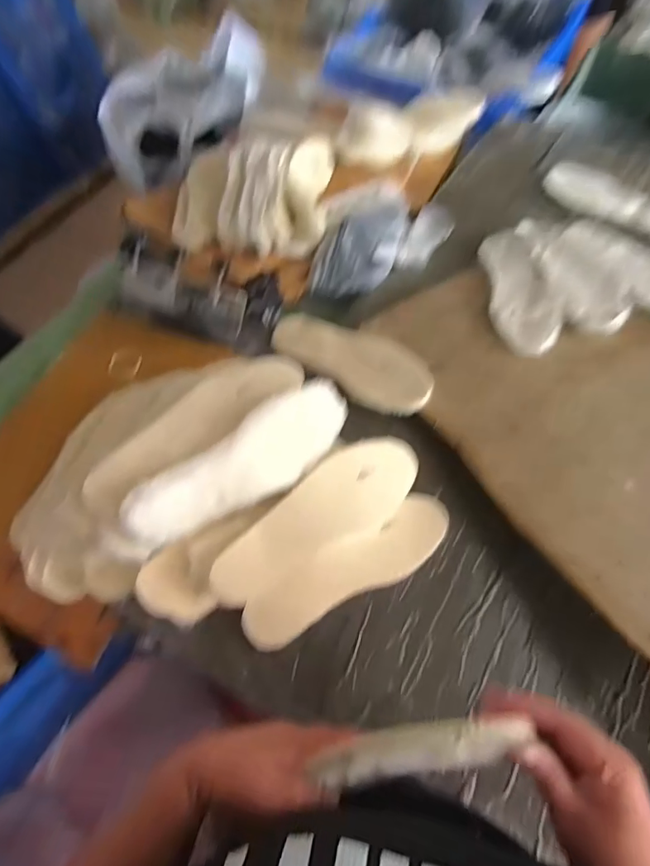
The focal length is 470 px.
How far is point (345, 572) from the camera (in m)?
0.568
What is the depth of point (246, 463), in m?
0.521
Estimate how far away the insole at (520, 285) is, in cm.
75.1
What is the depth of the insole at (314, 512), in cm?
55.5
